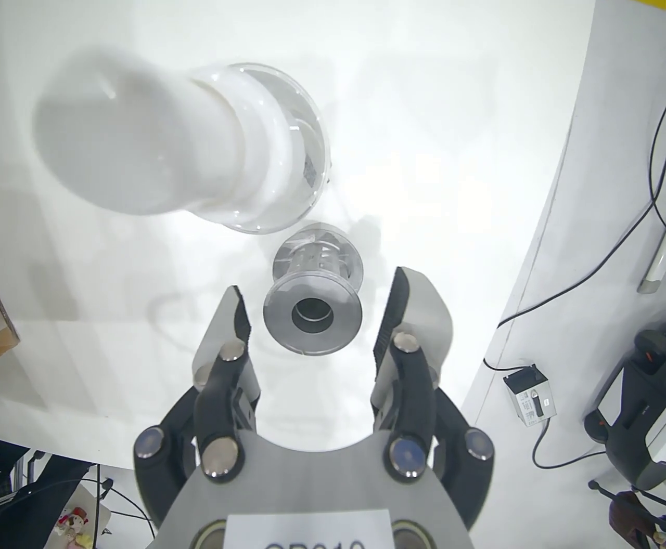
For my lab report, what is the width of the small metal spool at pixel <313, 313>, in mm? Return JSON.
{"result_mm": 38}
